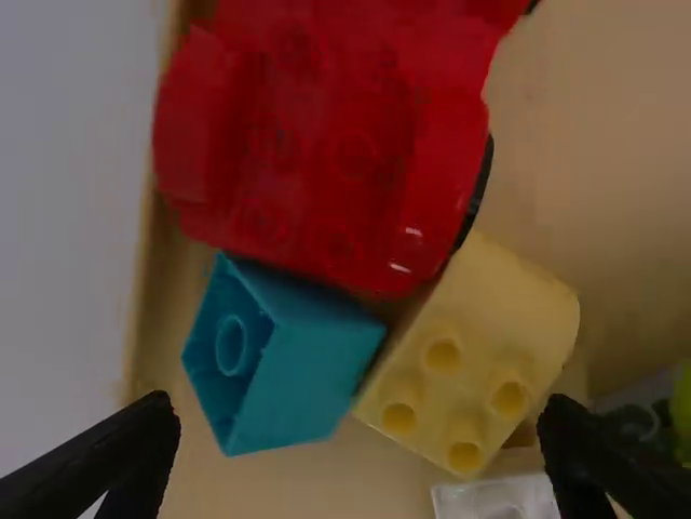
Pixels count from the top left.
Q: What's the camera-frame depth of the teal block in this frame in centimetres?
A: around 8.4 cm
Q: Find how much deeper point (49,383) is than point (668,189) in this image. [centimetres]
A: around 2.9 cm
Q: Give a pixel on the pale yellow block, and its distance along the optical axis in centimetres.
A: (476,358), 9.0 cm
